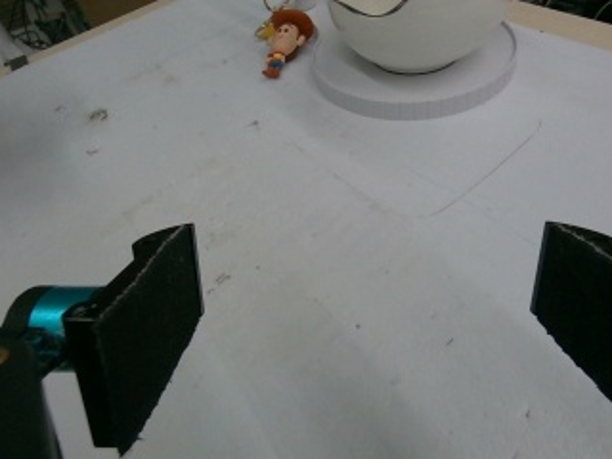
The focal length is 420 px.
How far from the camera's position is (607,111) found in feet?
0.90

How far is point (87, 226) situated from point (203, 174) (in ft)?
0.28

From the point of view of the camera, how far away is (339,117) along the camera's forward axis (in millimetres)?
316

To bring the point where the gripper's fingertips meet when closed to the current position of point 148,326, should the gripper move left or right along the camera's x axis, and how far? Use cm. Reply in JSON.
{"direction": "left", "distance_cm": 4.3}

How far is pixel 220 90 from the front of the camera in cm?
37.3

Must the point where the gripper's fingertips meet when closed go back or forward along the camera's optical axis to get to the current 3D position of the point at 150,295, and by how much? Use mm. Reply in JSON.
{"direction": "back", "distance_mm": 32}

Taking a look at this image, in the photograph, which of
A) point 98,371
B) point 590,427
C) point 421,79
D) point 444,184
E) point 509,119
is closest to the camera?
point 98,371

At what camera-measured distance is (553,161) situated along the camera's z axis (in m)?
0.25

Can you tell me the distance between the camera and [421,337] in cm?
19.4

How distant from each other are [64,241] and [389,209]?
0.21 metres

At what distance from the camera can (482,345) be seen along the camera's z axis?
0.19 meters

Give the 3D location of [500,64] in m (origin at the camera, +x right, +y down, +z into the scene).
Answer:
(0.147, -0.125, 0.307)

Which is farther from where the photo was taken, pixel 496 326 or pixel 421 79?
pixel 421 79

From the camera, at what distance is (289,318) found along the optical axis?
21.3 centimetres

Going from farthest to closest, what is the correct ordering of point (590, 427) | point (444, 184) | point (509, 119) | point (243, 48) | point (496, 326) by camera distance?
point (243, 48) > point (509, 119) > point (444, 184) > point (496, 326) > point (590, 427)

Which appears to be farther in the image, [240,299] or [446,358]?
[240,299]

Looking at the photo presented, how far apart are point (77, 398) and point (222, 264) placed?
0.317ft

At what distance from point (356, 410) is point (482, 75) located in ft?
0.82

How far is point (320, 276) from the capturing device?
0.742 ft

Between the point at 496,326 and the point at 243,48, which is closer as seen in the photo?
the point at 496,326

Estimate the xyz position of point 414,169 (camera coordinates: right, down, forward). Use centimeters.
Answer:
(7.1, -3.9, 26.9)

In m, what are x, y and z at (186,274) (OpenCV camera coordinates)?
(-0.027, 0.010, 0.095)

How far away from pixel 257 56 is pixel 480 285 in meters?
0.31

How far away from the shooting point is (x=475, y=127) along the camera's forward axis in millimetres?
287

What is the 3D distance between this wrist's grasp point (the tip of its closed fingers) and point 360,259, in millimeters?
119

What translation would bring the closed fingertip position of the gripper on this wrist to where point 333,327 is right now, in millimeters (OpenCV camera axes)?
(0, 42, 93)

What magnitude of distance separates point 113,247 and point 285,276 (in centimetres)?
12.0
